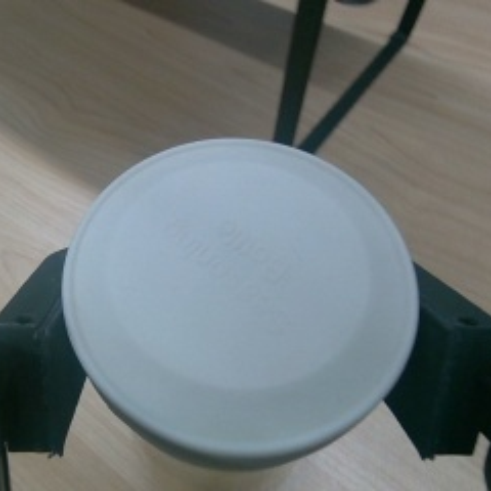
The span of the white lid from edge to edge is 6 centimetres.
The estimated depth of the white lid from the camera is 8 centimetres.
